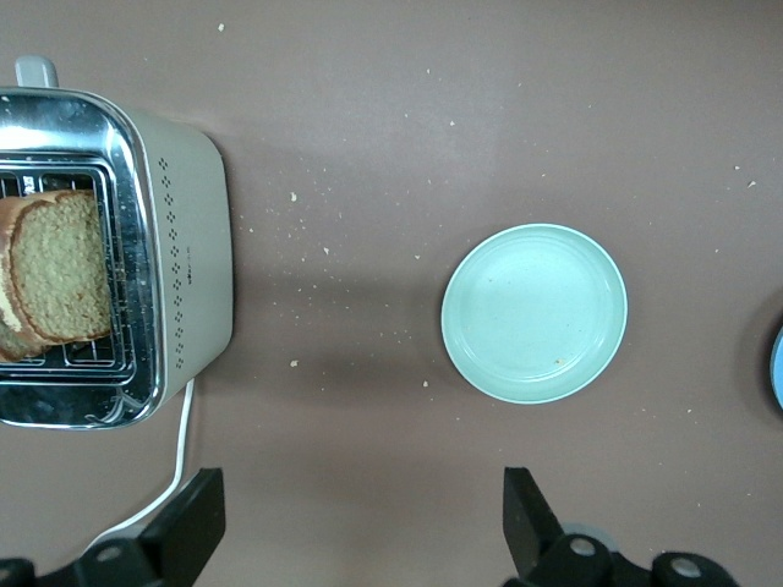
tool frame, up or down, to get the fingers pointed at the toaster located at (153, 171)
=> up
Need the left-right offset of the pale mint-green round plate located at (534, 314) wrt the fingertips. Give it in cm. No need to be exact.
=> 16 right
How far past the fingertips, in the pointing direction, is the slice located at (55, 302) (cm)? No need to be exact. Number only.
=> 16
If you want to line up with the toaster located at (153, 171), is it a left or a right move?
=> left
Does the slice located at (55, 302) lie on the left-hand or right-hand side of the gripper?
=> left
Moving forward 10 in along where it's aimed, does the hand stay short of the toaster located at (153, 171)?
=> No.
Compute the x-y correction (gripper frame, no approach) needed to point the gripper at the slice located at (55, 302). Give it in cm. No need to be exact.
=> 22 left, 5 up
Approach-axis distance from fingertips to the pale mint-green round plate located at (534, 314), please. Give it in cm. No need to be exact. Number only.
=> 36
